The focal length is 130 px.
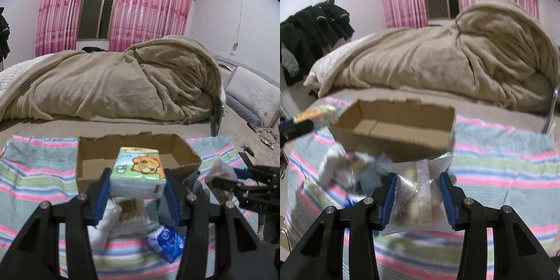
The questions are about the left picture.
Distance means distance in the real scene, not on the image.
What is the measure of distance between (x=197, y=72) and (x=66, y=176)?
60.3 cm

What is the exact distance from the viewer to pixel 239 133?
0.672 metres

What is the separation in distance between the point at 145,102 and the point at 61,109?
0.320 metres

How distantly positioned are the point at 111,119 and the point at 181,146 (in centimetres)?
28.5

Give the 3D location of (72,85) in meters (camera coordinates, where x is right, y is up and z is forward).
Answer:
(-0.238, 0.193, 0.399)

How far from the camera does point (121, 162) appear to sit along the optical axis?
11.6 cm

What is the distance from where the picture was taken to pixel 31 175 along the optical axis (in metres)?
0.238

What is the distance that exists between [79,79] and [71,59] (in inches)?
8.42

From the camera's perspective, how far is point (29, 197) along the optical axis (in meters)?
0.193

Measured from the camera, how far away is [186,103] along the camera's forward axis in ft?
1.833

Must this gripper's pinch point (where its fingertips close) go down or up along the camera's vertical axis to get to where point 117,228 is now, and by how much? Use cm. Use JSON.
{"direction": "down", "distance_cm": 11.0}

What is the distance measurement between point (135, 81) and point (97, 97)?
0.503ft

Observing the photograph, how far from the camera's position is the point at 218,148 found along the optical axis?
17.97 inches

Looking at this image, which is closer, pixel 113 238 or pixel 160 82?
pixel 113 238

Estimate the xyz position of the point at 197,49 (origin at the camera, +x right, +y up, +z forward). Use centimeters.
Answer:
(24.0, 37.0, 40.9)

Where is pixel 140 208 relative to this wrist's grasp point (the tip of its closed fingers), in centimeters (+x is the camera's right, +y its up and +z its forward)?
(0.6, -8.3, 7.5)

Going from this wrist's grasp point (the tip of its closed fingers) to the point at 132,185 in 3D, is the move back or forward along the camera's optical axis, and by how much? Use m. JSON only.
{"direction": "back", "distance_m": 0.033}

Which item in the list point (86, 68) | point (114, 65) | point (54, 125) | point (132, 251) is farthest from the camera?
point (114, 65)

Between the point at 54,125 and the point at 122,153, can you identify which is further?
the point at 54,125

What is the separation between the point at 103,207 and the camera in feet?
0.252

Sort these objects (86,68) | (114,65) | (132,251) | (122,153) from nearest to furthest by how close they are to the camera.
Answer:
(122,153), (132,251), (86,68), (114,65)

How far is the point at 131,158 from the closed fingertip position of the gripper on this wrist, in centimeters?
1.9

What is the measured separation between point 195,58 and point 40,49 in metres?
2.888

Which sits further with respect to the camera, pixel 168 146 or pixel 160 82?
pixel 160 82

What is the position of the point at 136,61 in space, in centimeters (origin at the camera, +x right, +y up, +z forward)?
(-1.5, 37.3, 55.4)

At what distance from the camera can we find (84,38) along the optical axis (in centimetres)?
193.3

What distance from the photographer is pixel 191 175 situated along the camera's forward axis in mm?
254
